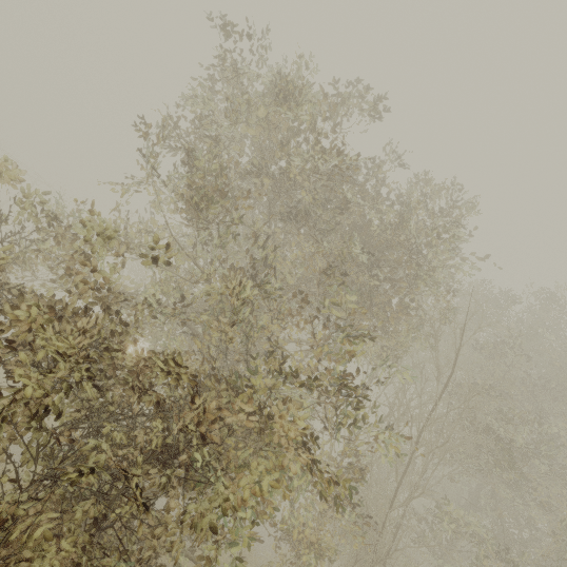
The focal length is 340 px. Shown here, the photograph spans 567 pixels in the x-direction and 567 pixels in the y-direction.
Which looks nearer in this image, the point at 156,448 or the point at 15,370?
the point at 15,370

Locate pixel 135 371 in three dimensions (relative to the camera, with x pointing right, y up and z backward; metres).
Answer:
(-1.83, -1.10, -4.22)

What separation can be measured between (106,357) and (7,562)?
6.32 ft

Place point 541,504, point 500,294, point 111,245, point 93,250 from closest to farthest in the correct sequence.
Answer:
point 93,250 → point 111,245 → point 541,504 → point 500,294

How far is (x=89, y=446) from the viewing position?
3299 millimetres

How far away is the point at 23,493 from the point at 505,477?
13.6 m

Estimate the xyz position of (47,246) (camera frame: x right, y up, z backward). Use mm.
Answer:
(-4451, 706, -6526)

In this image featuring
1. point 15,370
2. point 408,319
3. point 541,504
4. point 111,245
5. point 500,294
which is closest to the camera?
point 15,370

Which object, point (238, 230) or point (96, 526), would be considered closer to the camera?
point (96, 526)

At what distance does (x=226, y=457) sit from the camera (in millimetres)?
4272

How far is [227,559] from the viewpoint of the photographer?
467 inches

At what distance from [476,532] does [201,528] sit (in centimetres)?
1095

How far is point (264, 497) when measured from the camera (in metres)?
4.27

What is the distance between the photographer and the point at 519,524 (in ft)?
39.0

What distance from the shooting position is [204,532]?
332cm

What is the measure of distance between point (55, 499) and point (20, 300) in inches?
91.3

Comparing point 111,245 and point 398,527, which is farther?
point 398,527

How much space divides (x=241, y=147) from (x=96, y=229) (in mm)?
4508

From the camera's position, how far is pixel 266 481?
3160 mm

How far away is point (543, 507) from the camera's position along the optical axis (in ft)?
34.6

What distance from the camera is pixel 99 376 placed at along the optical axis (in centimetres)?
422

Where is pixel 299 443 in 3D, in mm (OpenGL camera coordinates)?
(231, -2187, -4572)

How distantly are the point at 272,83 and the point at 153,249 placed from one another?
5626 mm
